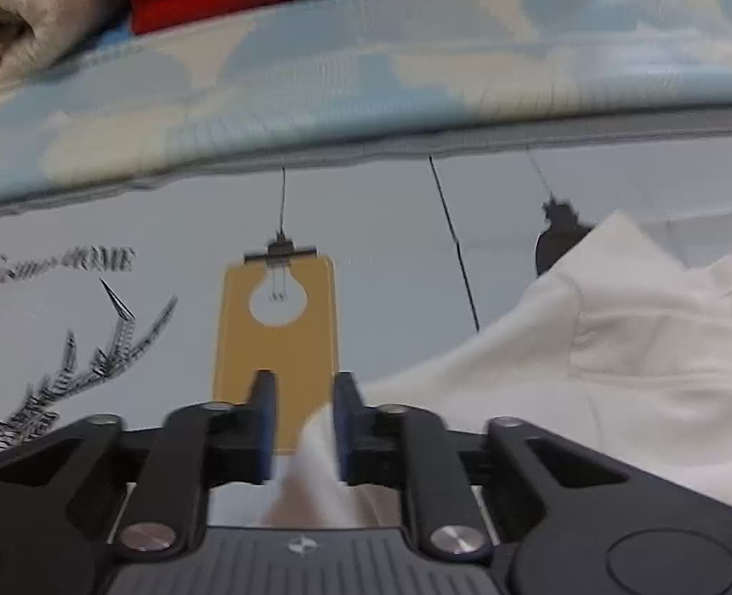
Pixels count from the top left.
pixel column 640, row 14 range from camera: 0.454 metres.
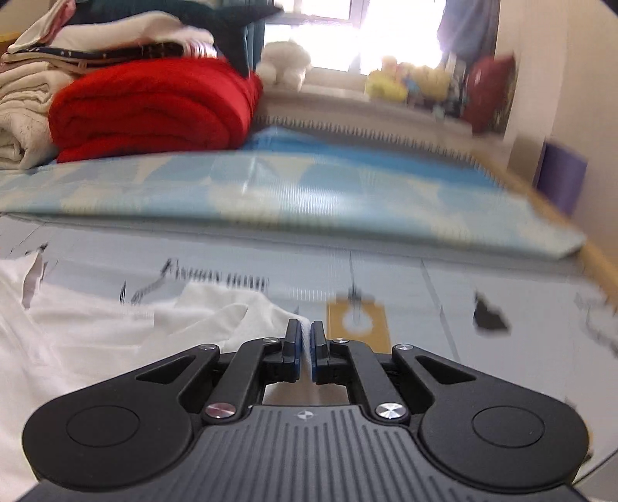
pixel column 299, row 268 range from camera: 0.322 metres.
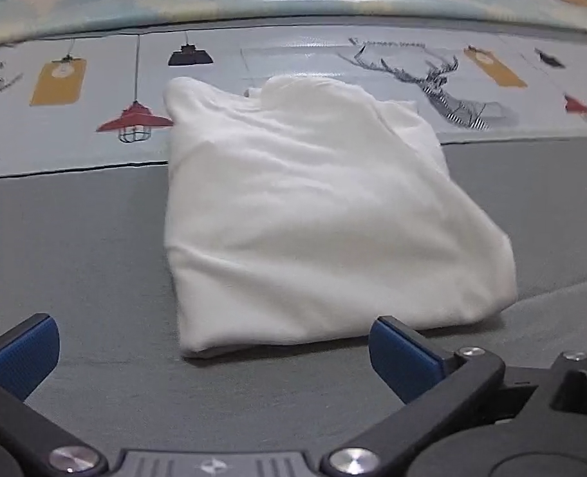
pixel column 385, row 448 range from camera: 0.068 metres.
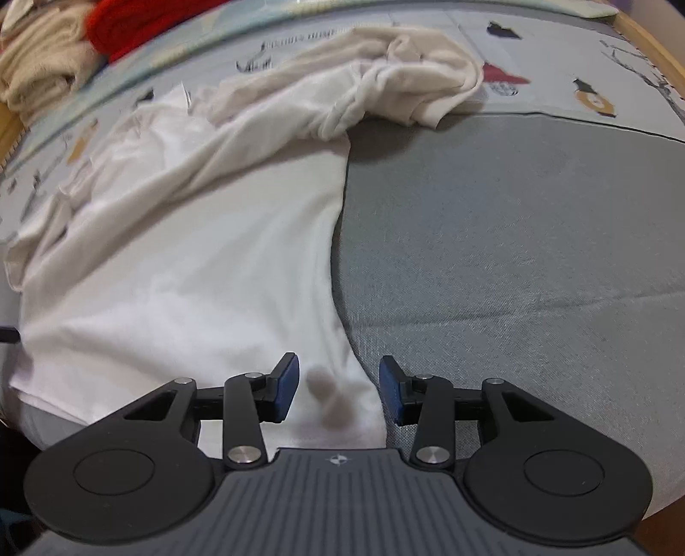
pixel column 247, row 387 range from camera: 0.089 metres.
